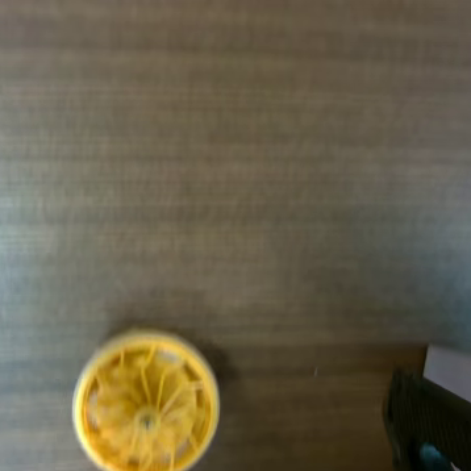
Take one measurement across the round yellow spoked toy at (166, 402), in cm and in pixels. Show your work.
True size ≈ 5.1 cm
Endpoints: (73, 402), (219, 402)
Size in the image = 219 - 73 = 146 px
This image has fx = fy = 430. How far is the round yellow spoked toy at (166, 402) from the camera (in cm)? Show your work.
Distance from the camera = focal length · true size / size in the image = 430 · 5.1 / 146 = 15.0 cm
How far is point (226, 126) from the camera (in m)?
0.18
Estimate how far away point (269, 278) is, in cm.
18.0
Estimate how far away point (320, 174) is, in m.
0.18
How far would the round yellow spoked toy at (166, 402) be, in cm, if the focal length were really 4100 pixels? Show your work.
Distance from the camera = focal length · true size / size in the image = 4100 · 5.1 / 146 = 143.2 cm
